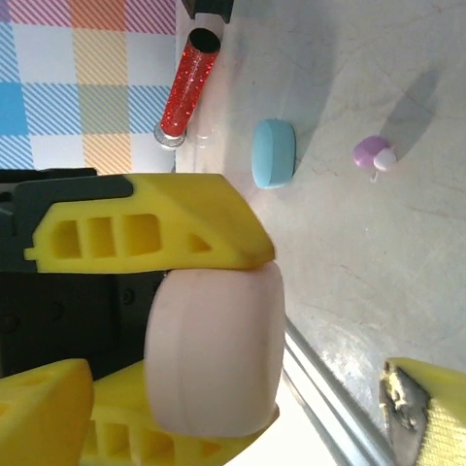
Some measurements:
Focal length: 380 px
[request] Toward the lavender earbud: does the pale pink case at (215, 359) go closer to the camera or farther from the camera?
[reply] farther
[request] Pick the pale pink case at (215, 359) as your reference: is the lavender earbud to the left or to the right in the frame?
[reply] right
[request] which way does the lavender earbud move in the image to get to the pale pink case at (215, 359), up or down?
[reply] down
